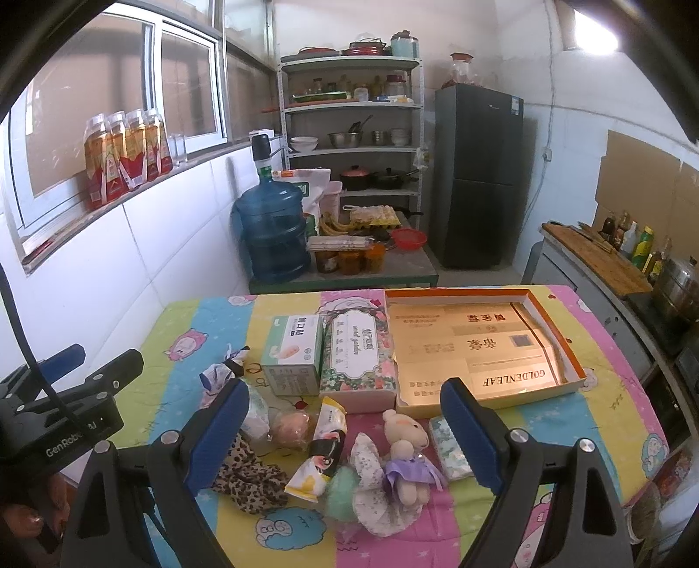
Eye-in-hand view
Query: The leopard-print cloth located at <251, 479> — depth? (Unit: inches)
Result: 9.0 in
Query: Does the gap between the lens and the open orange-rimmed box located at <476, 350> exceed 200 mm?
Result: yep
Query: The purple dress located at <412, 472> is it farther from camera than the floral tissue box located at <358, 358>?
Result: nope
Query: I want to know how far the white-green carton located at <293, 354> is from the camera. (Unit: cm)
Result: 31.0 cm
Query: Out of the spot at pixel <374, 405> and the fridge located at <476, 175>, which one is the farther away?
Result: the fridge located at <476, 175>
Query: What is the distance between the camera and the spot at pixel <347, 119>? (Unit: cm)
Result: 181.4 cm
